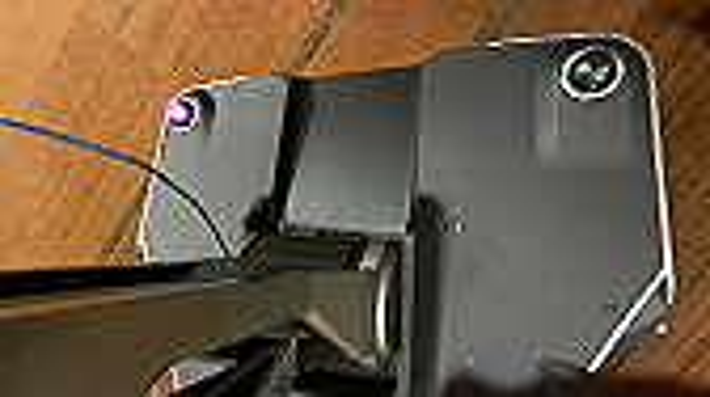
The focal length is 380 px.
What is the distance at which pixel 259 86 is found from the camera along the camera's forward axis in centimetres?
54.6

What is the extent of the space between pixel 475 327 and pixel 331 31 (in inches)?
26.32

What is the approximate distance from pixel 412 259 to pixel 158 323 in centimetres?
25.2

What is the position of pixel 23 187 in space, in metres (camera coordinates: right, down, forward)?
(-1.027, -0.033, 1.182)

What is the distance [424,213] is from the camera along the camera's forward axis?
41.6 centimetres

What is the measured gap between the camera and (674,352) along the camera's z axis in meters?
0.549

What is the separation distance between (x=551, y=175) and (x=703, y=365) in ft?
1.374

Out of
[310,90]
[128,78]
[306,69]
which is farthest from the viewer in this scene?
[128,78]

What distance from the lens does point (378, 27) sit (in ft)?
2.534

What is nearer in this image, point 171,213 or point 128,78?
point 171,213

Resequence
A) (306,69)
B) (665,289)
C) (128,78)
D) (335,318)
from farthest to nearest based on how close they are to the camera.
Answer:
1. (128,78)
2. (306,69)
3. (665,289)
4. (335,318)

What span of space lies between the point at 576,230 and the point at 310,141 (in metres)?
0.346

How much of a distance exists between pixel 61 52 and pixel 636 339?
4.912 ft

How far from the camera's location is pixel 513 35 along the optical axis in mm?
666

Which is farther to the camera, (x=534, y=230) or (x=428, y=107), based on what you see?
(x=428, y=107)

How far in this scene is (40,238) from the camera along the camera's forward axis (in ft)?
3.762

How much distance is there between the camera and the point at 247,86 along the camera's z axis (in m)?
0.555

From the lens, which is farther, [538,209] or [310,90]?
[310,90]

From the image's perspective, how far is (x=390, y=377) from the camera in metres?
0.380

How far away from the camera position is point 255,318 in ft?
0.706

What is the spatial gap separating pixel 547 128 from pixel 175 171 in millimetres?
508

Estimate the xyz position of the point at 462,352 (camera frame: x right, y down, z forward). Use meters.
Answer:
(0.109, 0.156, 0.384)

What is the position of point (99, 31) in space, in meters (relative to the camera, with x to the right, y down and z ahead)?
(-0.718, -0.471, 1.073)
